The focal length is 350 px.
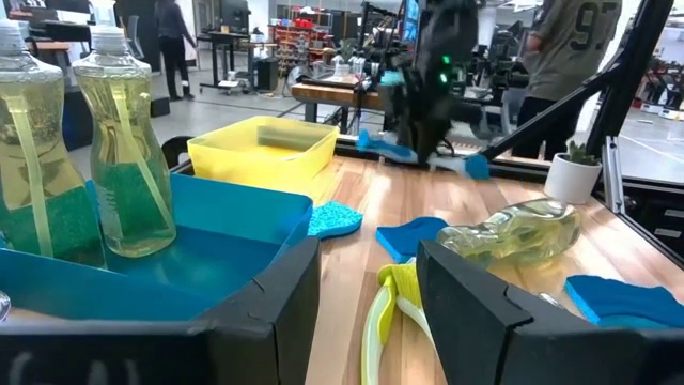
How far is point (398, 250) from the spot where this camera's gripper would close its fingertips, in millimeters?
310

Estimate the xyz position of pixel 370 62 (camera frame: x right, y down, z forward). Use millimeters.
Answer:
(127, -648, 1684)

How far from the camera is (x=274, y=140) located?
778mm

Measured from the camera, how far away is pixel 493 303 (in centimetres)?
6.7

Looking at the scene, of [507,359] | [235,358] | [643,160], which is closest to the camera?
[235,358]

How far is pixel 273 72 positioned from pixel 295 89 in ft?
11.025

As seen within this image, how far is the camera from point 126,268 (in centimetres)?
35.6

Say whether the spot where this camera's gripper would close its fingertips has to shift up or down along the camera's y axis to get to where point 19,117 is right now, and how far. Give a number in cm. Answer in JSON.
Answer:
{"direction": "up", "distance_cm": 7.7}

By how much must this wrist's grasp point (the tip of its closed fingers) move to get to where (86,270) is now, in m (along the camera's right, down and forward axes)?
(-0.201, 0.036, 0.144)

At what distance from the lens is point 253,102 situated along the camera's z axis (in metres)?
4.844

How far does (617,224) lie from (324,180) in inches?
19.57

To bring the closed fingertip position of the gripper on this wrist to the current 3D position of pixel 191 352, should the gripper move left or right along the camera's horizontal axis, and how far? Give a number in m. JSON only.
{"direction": "left", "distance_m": 0.025}

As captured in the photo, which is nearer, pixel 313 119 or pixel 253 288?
pixel 253 288

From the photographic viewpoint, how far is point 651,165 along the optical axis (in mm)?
3349

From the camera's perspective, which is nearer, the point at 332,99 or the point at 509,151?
the point at 509,151

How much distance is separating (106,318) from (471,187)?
590 mm

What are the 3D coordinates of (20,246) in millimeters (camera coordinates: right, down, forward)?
(-281, 44, 298)

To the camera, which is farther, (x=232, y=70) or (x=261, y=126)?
(x=232, y=70)

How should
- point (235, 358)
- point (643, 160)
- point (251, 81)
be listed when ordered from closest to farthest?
point (235, 358), point (643, 160), point (251, 81)

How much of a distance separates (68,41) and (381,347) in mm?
4225

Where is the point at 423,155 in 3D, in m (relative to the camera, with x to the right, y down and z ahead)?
(0.123, -0.062, 0.537)

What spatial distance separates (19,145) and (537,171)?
806 mm

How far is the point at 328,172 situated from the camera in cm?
66.4

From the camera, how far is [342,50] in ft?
7.626

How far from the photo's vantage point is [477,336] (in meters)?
0.071

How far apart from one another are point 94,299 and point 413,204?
1.415ft

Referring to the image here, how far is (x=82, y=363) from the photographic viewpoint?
0.112ft
